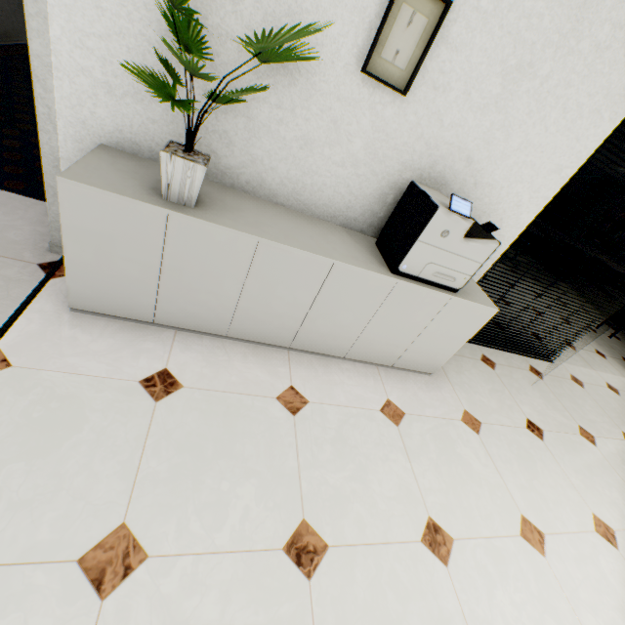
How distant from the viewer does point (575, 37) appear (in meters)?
1.63

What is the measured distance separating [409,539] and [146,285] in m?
1.91

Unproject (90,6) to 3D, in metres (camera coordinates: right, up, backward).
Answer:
(-0.95, 1.31, -1.34)

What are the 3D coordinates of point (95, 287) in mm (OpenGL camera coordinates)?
(-1161, 133, -1670)

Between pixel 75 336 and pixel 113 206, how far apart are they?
763 millimetres

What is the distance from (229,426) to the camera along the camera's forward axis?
5.41 ft

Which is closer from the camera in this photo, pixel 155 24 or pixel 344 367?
pixel 155 24

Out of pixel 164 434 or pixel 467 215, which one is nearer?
pixel 164 434

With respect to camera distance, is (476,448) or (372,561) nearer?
(372,561)

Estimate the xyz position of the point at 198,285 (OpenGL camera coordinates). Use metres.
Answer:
(-0.64, 0.15, -1.75)

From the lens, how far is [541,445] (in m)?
2.59

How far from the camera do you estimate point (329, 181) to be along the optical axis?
1961 mm

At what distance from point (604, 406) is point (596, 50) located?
142 inches

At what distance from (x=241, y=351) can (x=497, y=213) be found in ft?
6.78

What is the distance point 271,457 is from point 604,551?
90.7 inches

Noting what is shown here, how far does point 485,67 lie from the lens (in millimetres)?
1667

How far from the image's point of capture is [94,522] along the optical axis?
46.1 inches

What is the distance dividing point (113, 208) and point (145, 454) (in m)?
1.12

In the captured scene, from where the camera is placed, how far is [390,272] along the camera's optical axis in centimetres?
192

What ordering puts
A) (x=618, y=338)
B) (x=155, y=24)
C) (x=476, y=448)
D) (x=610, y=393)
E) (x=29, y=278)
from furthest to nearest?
(x=618, y=338) → (x=610, y=393) → (x=476, y=448) → (x=29, y=278) → (x=155, y=24)

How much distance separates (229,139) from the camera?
1.74 metres

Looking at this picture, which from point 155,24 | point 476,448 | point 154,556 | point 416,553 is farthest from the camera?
point 476,448

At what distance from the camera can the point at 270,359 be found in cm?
210
